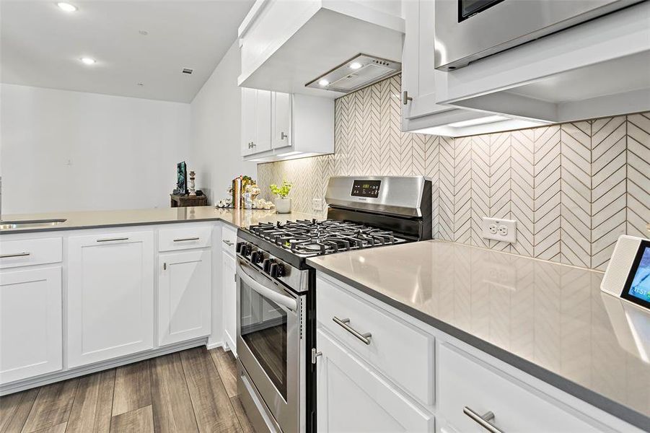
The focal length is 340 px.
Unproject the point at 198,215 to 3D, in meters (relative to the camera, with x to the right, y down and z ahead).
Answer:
(-0.95, -0.01, 2.59)

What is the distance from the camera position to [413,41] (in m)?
1.24

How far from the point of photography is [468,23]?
83 cm

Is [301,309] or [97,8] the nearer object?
[301,309]

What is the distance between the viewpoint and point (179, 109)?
22.4ft

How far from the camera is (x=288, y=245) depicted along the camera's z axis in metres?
1.37

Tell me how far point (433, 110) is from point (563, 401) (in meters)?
0.88

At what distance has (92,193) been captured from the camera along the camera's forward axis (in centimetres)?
624

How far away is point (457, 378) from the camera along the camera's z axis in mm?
672

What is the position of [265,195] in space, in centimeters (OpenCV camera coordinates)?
(-61, -22, 352)

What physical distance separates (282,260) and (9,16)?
4186 mm

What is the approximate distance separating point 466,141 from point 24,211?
7196mm

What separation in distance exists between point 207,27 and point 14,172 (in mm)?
4625

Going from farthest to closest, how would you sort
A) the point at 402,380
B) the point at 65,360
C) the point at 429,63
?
1. the point at 65,360
2. the point at 429,63
3. the point at 402,380

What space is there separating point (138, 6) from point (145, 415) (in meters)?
3.39

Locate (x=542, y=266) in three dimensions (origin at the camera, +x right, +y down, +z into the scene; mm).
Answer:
(683, 158, 1085)

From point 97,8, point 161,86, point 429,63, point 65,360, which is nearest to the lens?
point 429,63

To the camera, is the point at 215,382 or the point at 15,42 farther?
the point at 15,42

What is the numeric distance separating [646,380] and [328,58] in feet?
4.87

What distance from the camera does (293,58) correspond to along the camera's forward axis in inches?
61.6

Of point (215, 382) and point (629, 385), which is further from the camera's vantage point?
point (215, 382)

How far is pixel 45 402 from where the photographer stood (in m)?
1.88

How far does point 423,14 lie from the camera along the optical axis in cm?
119
